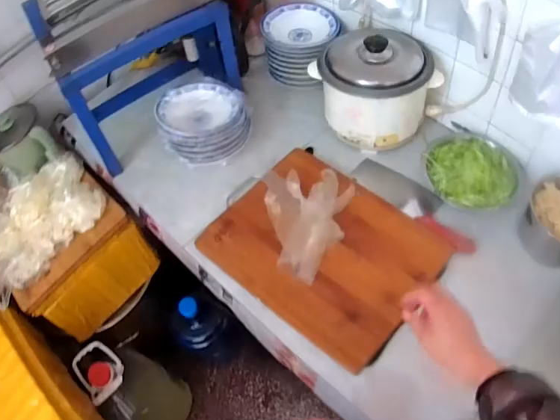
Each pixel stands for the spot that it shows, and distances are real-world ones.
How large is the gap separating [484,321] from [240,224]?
47.6 cm

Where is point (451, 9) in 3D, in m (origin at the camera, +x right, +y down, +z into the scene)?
(0.303, -0.382, 0.751)

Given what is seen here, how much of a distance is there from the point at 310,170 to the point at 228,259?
9.60 inches

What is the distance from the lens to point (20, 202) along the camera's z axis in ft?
3.197

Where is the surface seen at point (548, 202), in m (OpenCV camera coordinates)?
(0.495, -0.028, 0.754)

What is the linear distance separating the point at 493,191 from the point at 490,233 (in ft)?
0.282

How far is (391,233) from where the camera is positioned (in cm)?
81.8

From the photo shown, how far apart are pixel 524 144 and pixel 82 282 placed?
1012 mm

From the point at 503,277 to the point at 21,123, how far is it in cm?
114.8

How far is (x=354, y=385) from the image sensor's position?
0.691 m

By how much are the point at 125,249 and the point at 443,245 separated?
2.341 ft

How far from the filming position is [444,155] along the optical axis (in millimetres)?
886

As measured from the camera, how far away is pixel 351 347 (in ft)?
2.315

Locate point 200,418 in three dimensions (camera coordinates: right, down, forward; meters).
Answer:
(-0.273, 0.674, 1.385)

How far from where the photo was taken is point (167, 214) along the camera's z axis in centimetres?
93.0

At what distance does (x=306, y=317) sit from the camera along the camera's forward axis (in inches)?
28.80

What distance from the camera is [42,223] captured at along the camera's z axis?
96.0 cm

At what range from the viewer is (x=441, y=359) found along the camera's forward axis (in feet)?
1.561
